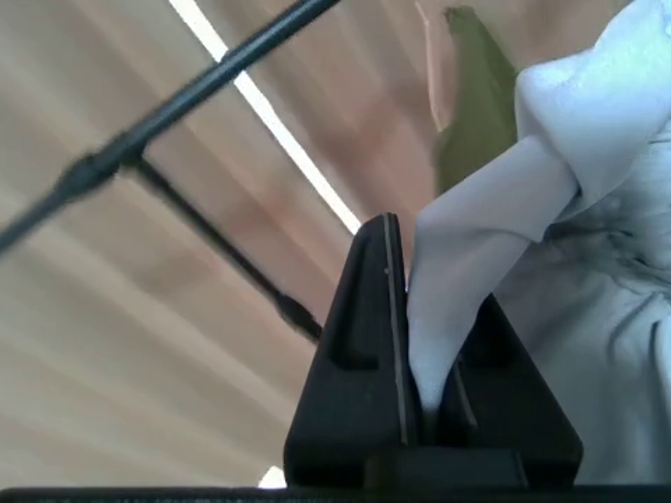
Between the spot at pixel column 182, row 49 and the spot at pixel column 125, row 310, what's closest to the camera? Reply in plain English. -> The spot at pixel column 182, row 49 is closest.
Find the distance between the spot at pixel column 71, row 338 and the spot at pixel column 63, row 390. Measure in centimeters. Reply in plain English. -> Close to 15.0 centimeters.
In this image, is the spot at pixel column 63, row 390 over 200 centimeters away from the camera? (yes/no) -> no
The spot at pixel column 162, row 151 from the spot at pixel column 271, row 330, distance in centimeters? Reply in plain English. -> roughly 46.7 centimeters
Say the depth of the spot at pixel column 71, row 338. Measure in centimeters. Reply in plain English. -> 91.5 centimeters from the camera.
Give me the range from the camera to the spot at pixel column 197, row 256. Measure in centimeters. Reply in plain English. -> Depth: 88.8 centimeters.
